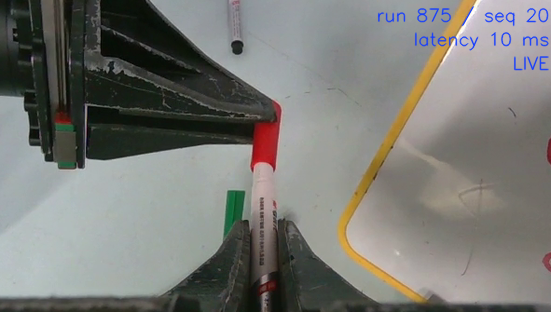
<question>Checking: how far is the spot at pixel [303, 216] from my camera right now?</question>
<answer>0.279 meters.</answer>
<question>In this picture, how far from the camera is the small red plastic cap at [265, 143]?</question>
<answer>0.179 meters.</answer>
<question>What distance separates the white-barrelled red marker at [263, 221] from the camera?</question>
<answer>0.134 meters.</answer>
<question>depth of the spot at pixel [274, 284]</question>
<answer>0.109 meters.</answer>
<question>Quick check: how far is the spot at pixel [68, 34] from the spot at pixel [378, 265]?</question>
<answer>0.198 meters.</answer>
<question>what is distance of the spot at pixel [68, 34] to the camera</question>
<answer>0.141 meters.</answer>
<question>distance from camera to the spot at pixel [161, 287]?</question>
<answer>0.264 meters.</answer>
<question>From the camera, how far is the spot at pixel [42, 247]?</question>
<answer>0.283 meters.</answer>
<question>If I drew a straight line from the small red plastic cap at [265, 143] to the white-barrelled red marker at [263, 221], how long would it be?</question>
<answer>0.053 meters.</answer>
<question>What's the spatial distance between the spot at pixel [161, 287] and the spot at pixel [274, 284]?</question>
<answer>0.181 meters.</answer>
